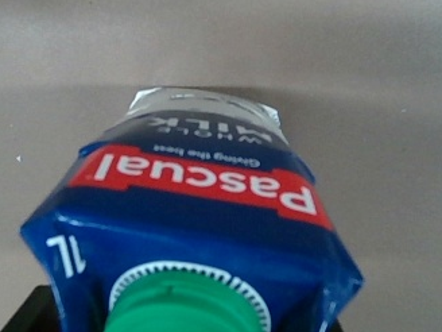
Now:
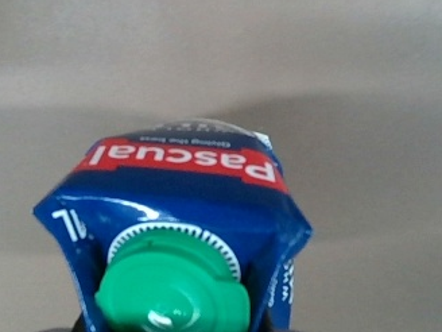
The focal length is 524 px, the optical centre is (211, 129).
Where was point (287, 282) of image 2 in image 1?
moved
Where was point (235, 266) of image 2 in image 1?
moved
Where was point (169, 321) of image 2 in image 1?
moved
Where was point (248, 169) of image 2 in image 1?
moved
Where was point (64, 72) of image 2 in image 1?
[172, 23]
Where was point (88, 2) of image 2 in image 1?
out of view
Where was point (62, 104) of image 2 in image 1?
[166, 63]
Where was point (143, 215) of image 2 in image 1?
moved
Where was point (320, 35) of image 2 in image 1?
out of view
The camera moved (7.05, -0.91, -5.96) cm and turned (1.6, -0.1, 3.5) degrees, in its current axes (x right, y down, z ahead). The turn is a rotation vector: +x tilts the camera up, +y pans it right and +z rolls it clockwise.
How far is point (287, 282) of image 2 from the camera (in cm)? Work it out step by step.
Match in image 1: it moved, so can't triangulate
Estimated depth ≈ 14.8 cm
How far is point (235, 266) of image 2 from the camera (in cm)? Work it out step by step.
Match in image 1: it moved, so can't triangulate
Estimated depth ≈ 11.6 cm
